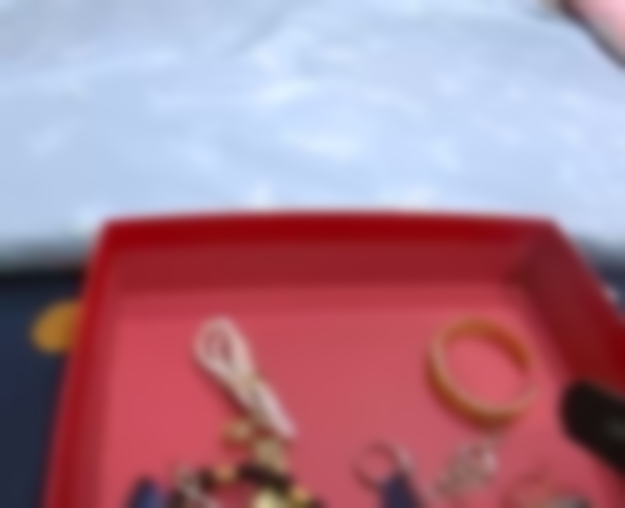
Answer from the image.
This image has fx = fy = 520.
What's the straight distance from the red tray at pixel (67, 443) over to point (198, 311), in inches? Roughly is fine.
4 in
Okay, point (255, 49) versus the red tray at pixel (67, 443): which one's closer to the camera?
the red tray at pixel (67, 443)
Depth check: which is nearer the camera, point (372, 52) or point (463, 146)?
point (463, 146)
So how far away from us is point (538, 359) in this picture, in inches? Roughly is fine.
10 in
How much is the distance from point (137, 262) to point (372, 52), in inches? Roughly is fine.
15 in
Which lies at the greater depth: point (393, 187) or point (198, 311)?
point (393, 187)
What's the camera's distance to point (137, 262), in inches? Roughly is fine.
10 in
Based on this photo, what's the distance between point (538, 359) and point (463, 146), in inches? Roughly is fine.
7 in
